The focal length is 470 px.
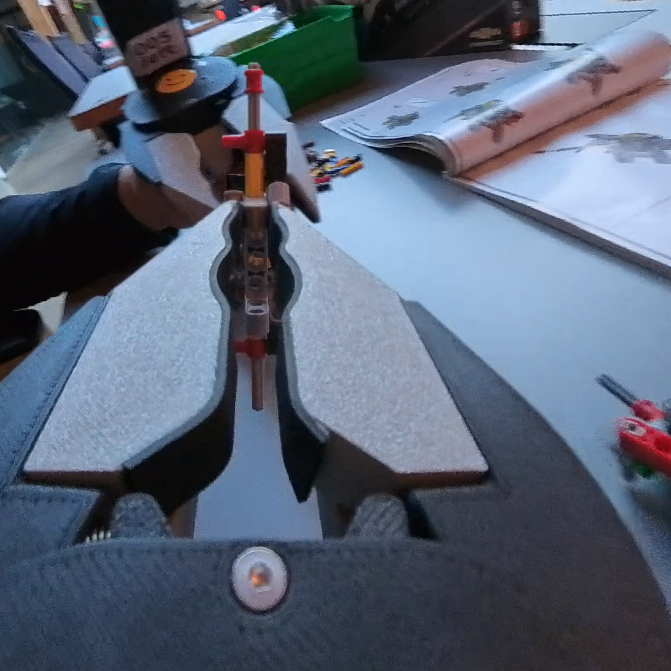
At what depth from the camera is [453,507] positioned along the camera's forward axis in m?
0.07

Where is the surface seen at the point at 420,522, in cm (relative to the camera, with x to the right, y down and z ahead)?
(1.0, 2.2, 6.7)

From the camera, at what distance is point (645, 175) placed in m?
0.30

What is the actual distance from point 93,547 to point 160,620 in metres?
0.01

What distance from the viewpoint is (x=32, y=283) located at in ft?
1.27

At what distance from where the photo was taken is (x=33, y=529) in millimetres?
57

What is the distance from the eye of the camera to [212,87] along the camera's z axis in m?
0.25

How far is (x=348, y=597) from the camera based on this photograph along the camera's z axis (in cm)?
5.5

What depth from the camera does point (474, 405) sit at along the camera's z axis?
0.268ft

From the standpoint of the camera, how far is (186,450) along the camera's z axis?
0.227ft

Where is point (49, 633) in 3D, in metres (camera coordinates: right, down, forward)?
(-0.028, 0.028, 0.047)

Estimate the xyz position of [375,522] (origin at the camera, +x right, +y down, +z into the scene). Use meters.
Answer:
(0.004, 0.022, 0.065)

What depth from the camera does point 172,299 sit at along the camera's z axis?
9.1 cm
